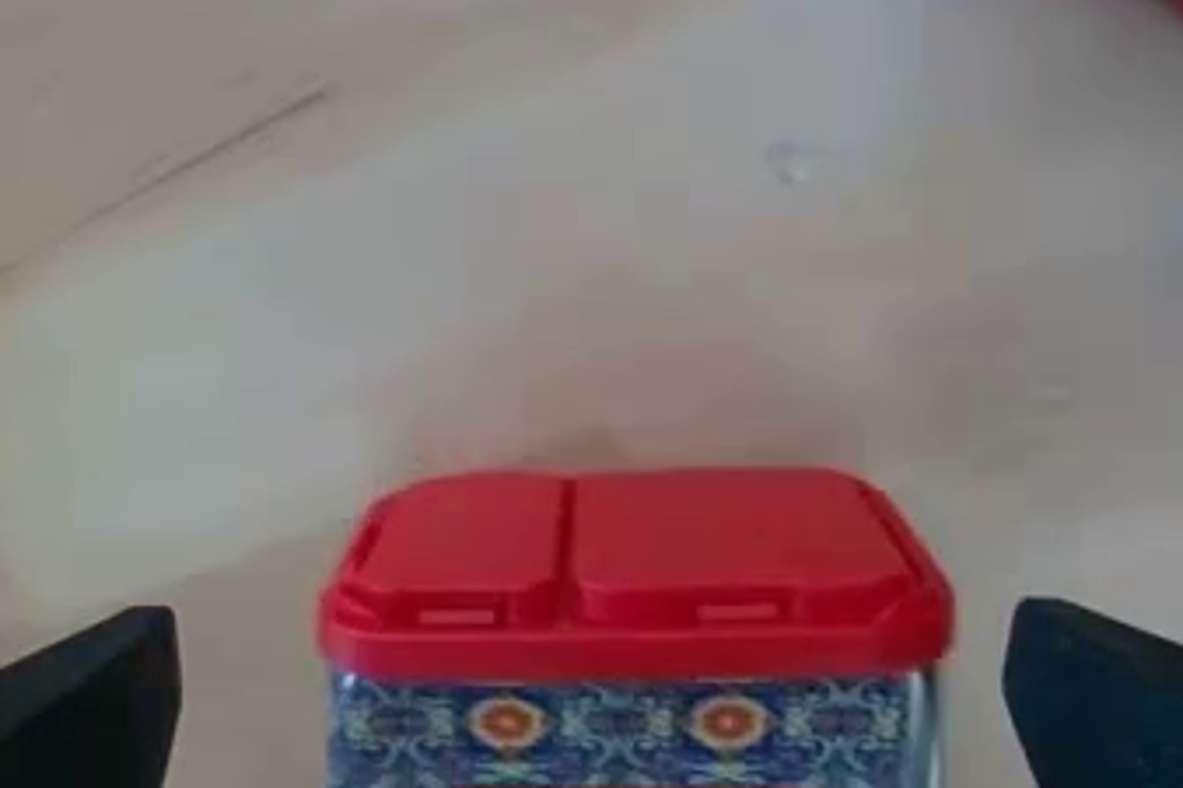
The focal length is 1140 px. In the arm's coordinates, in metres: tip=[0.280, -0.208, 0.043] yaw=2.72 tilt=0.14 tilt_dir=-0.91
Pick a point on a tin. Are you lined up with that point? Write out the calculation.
Tin: pixel (635, 775)
Where the gripper would land: (629, 639)
Gap right in the picture ≈ 0.002 m
Gap up in the picture ≈ -0.016 m
Picture right, in the arm's axes = (cos(yaw), sin(yaw)) = (cos(2.72), sin(2.72)) = (-0.912, 0.409)
Picture up, in the arm's axes = (-sin(yaw), cos(yaw)) = (-0.409, -0.912)
Move = gap right × picture right + gap up × picture up = 0.002 × (-0.912, 0.409) + (-0.016) × (-0.409, -0.912) = (0.005, 0.015) m
Target = tip + move = (0.280, -0.208) + (0.005, 0.015) = (0.285, -0.193) m
Length of the move = √(0.005² + 0.015²) = 0.016 m
Lined up (within 0.02 m)? 0.016 < 0.02, so yes
